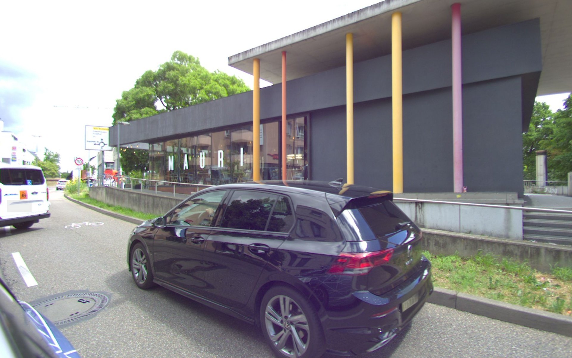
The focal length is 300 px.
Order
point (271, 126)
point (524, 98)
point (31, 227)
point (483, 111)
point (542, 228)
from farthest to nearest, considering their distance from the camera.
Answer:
point (271, 126) > point (31, 227) > point (483, 111) > point (524, 98) > point (542, 228)

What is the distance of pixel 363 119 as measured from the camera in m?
10.6

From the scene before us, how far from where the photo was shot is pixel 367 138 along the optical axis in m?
10.5

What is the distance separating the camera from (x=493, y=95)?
27.1ft

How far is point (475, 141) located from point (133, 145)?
22.1 metres

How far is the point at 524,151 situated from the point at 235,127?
36.0 ft

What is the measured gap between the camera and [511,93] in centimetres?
805

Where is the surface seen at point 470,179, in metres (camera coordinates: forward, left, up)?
(8.58, -5.44, -0.05)

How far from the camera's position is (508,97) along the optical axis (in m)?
8.08

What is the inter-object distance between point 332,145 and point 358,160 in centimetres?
122

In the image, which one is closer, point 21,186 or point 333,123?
point 21,186

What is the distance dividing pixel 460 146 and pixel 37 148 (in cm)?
5941

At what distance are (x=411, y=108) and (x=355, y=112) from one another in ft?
6.10

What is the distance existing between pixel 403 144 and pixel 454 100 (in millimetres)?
2037

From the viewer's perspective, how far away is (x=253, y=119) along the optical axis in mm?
12366

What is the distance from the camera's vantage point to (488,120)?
8.34 meters

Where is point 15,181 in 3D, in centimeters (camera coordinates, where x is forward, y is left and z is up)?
(802, 717, -10)

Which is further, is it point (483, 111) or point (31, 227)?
point (31, 227)

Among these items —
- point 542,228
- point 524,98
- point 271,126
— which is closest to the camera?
point 542,228

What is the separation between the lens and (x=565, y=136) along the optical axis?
909 inches

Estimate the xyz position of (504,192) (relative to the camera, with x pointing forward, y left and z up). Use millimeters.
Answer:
(7085, -5324, -338)

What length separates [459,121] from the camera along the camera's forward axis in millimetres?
8236

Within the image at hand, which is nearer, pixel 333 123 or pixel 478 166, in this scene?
pixel 478 166
